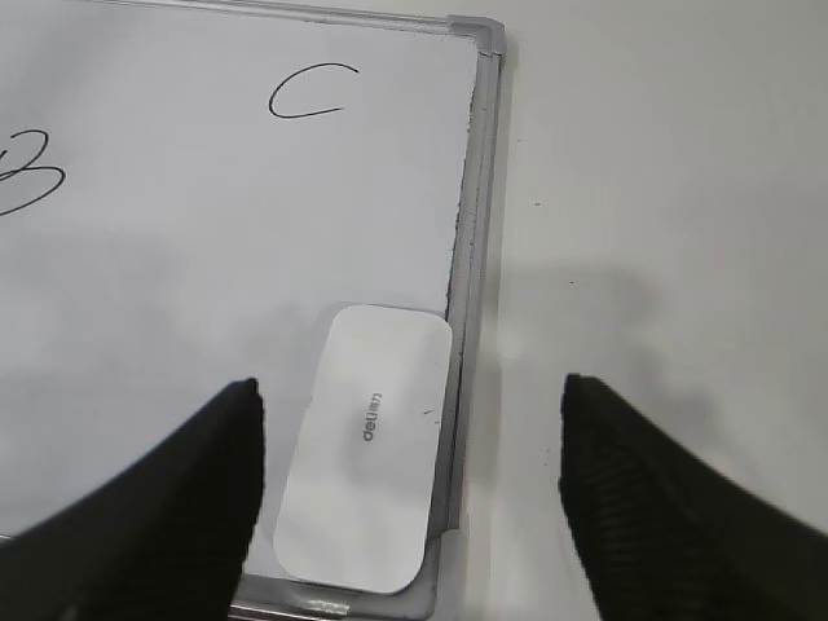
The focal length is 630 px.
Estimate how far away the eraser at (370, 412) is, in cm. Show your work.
Real size ≈ 13.3 cm
Opposite edges: (341, 586), (388, 308)
Apparent size = √((388 - 341)² + (586 - 308)²) = 282 px
Depth = focal length × real size / apparent size = 630 × 13.3 / 282 = 29.7 cm
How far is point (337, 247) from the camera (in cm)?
39.2
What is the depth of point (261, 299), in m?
0.369
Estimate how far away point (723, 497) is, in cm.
7.9
